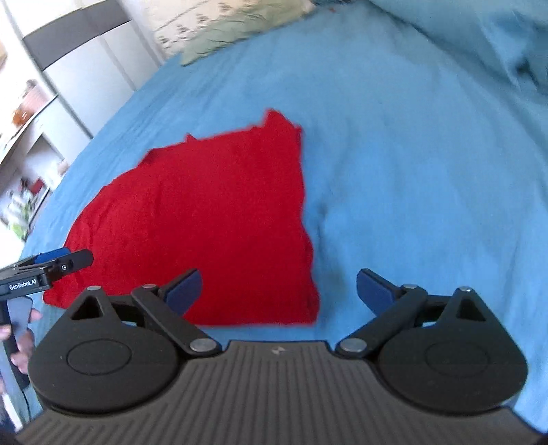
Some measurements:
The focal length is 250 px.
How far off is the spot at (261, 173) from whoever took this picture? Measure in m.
0.270 m
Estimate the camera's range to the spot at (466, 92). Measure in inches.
9.1 in
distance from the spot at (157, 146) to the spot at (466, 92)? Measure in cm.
56.0 cm
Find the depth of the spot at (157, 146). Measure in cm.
48.1 cm
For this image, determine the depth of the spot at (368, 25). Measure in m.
0.535 m
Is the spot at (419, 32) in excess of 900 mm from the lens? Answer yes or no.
no
